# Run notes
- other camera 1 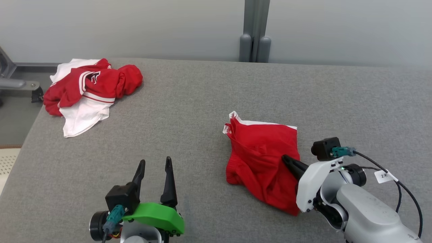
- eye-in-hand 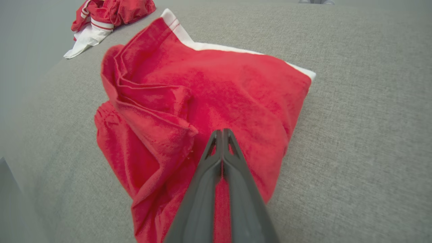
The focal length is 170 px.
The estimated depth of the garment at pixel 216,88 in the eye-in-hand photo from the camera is 11.9 cm.
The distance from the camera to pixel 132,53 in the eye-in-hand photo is 13.8 cm.
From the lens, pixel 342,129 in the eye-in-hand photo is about 13.8 cm away.
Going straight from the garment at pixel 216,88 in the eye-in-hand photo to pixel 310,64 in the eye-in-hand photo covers 12.5 cm.
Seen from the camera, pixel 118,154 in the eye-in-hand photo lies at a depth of 12.2 cm.
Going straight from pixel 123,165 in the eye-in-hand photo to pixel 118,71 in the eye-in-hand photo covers 6.9 cm.
